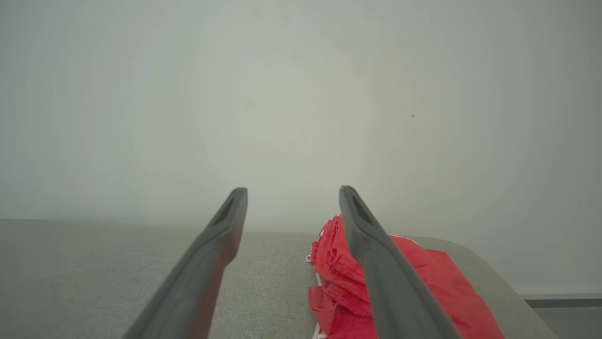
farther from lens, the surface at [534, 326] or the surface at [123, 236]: the surface at [123, 236]
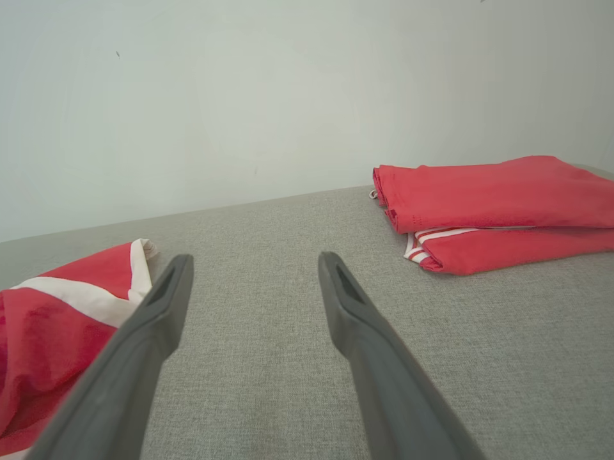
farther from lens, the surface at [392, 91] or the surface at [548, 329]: the surface at [392, 91]
